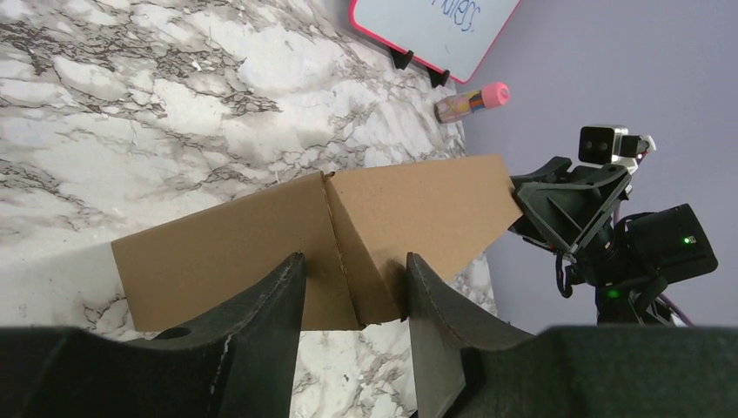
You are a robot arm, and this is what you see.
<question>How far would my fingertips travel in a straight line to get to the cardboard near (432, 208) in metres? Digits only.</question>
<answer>0.062</answer>
